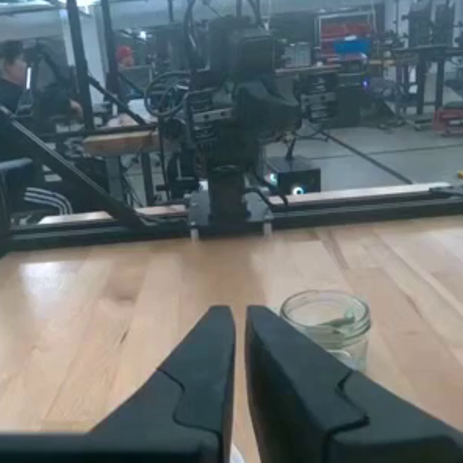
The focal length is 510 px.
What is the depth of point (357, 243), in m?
0.678
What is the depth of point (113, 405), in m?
0.399
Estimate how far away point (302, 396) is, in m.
0.069
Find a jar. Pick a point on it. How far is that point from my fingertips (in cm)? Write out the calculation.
Where the fingertips would meet: pixel (243, 335), depth ≈ 10.9 cm
Jar: pixel (326, 313), depth ≈ 42.7 cm
Forward = object depth - fingertip depth = 42.7 - 10.9 = 31.8 cm
Right of the fingertips ≈ 10.1 cm
Down from the fingertips ≈ 3.6 cm
Distance = √(forward² + right² + down²) = √(31.8² + 10.1² + 3.6²) = 33.6 cm
